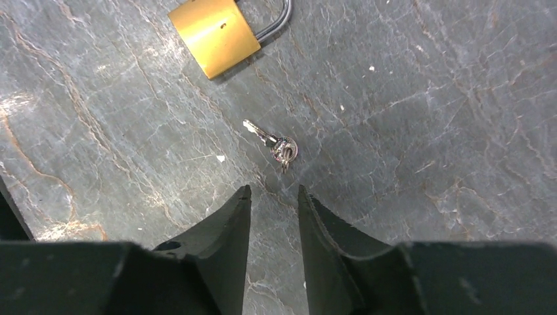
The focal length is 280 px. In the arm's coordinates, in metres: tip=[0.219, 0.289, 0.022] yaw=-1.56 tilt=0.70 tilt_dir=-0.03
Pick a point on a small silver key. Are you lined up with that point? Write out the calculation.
Small silver key: pixel (283, 146)
Spot straight below the gripper: (274, 182)
Gap right in the image ≈ 0.005 m
Gap up in the image ≈ 0.022 m
Image right, in the arm's axes = (cos(yaw), sin(yaw)) = (cos(-1.56), sin(-1.56)) = (0.011, -1.000)
Image up, in the arm's axes = (-sin(yaw), cos(yaw)) = (1.000, 0.011)
Move = gap right × image right + gap up × image up = 0.005 × (0.011, -1.000) + 0.022 × (1.000, 0.011) = (0.022, -0.005) m
Target = tip + move = (0.219, 0.289) + (0.022, -0.005) = (0.241, 0.284) m
Distance to move = √(0.022² + (-0.005)²) = 0.023 m
Lined up (within 0.02 m)? 0.023 ≥ 0.02, so no
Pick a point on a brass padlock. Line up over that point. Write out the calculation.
Brass padlock: pixel (221, 41)
Spot straight below the gripper: (274, 182)
Gap right in the image ≈ -0.025 m
Gap up in the image ≈ 0.075 m
Image right, in the arm's axes = (cos(yaw), sin(yaw)) = (cos(-1.56), sin(-1.56)) = (0.011, -1.000)
Image up, in the arm's axes = (-sin(yaw), cos(yaw)) = (1.000, 0.011)
Move = gap right × image right + gap up × image up = -0.025 × (0.011, -1.000) + 0.075 × (1.000, 0.011) = (0.075, 0.026) m
Target = tip + move = (0.219, 0.289) + (0.075, 0.026) = (0.294, 0.315) m
Distance to move = √(0.075² + 0.026²) = 0.079 m
Lined up to begin with (within 0.02 m)? 0.079 ≥ 0.02, so no
